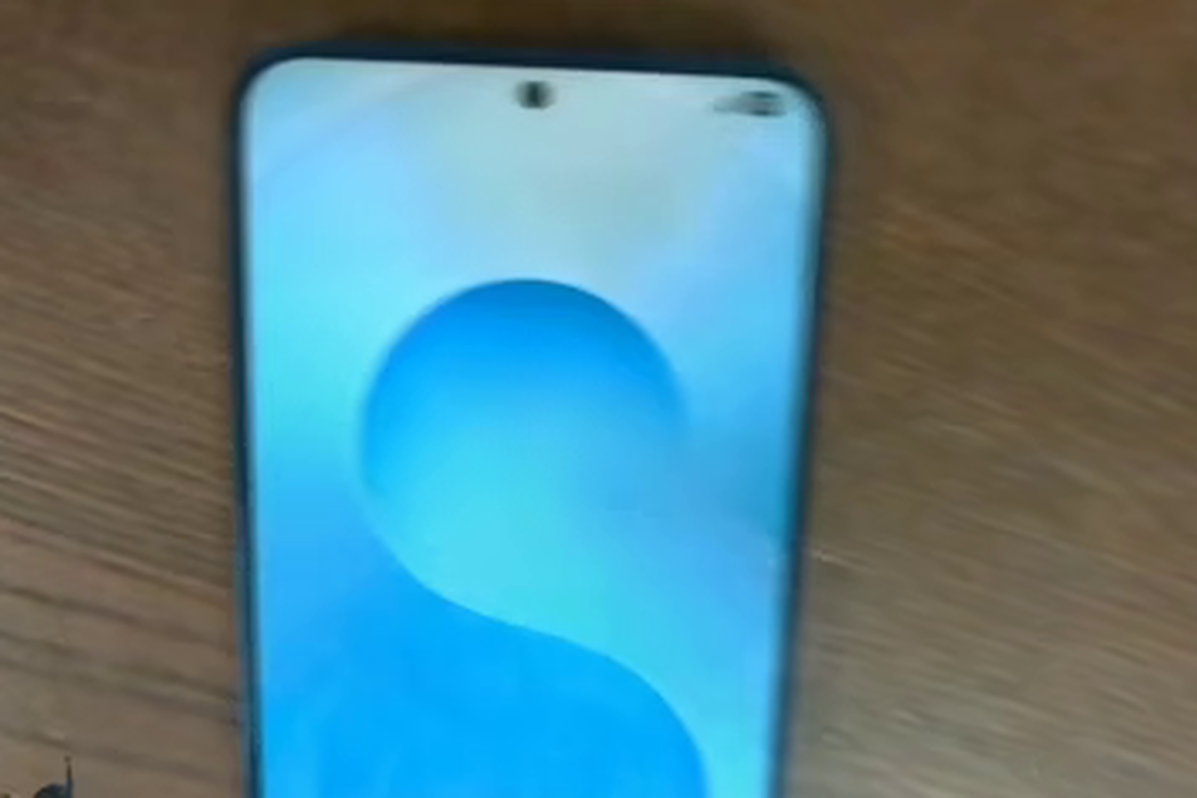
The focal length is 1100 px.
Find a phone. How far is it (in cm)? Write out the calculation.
Position in the image: (532, 221)
Opposite edges: (242, 572), (793, 579)
Span in pixels = √((793 - 242)² + (579 - 572)²) = 551 px
Actual span ≈ 7.8 cm
Distance from the camera = focal length × actual span / span in pixels = 1100 × 7.8 / 551 = 15.6 cm
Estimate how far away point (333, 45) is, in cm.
14.5
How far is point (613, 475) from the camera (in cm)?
15.2
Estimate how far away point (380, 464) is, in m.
0.150
